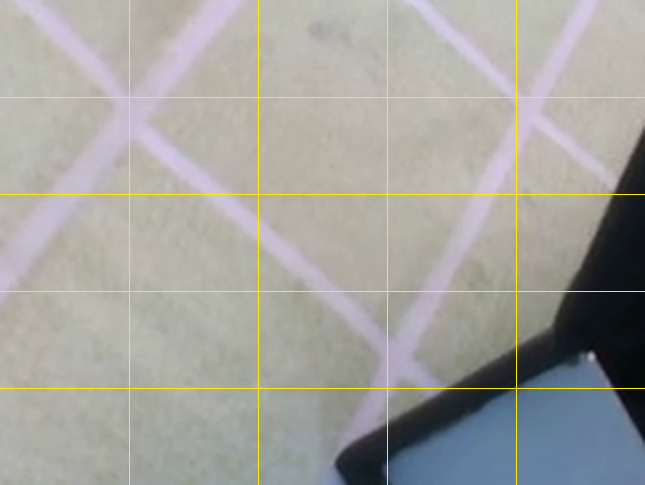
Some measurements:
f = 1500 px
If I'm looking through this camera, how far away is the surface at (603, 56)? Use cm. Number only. 20.7
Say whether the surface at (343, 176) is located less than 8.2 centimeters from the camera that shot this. No.
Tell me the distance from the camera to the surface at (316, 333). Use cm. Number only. 15.9
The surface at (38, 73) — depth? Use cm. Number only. 15.1
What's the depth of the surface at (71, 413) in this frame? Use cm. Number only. 13.9
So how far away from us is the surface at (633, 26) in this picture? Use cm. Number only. 21.4
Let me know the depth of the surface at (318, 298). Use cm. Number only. 16.1
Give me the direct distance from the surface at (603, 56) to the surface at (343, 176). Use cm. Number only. 5.5
